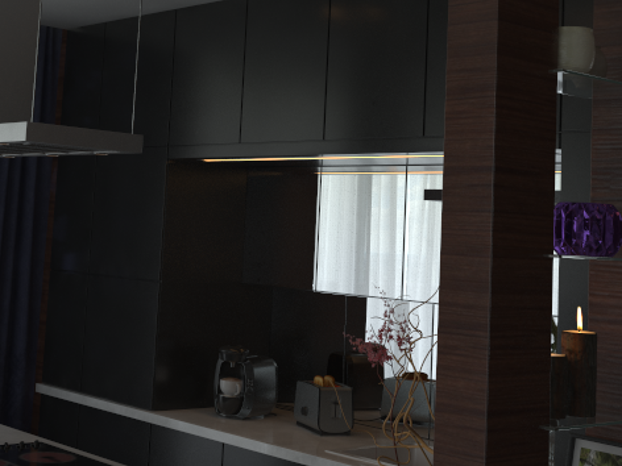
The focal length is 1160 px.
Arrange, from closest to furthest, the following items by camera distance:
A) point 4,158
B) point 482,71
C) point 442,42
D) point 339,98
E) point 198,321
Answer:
point 482,71 → point 442,42 → point 339,98 → point 198,321 → point 4,158

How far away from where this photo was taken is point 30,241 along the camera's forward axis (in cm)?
579

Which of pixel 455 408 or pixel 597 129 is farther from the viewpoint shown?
pixel 597 129

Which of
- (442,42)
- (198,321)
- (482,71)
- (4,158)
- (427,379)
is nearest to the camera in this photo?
(482,71)

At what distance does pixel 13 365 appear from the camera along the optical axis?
5.81 meters

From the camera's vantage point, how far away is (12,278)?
575 centimetres

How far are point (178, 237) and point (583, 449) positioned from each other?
10.2 ft

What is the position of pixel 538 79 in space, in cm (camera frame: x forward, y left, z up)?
(206, -40, 27)

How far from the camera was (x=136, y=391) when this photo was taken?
5.25 metres

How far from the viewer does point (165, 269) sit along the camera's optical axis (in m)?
5.18

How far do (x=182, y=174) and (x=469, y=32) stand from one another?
333 centimetres

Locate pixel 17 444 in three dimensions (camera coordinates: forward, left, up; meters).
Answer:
(4.17, 1.04, -0.74)

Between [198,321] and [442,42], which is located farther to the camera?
[198,321]

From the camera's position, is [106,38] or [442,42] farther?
[106,38]

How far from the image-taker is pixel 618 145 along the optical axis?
2.32m

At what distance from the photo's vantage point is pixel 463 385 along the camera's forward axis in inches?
79.0

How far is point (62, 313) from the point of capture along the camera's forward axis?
573cm

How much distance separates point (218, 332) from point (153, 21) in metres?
1.46

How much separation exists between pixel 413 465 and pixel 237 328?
1133 millimetres

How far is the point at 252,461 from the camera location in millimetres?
4673

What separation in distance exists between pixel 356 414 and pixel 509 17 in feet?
11.2

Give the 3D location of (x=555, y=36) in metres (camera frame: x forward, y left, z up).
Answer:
(2.09, -0.44, 0.35)

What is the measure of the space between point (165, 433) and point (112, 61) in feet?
5.80
